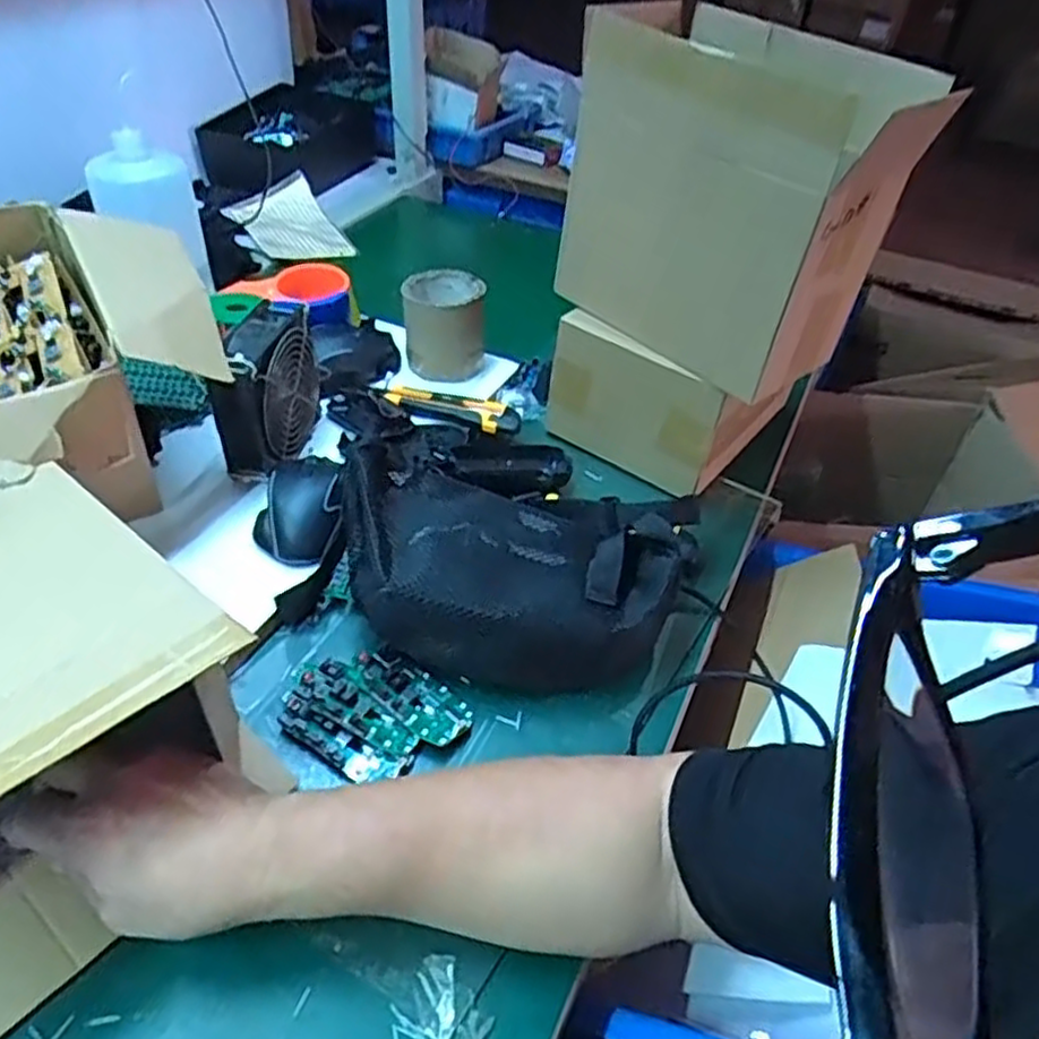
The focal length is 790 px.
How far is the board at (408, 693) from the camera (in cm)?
54.2
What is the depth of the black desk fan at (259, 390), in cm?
68.7
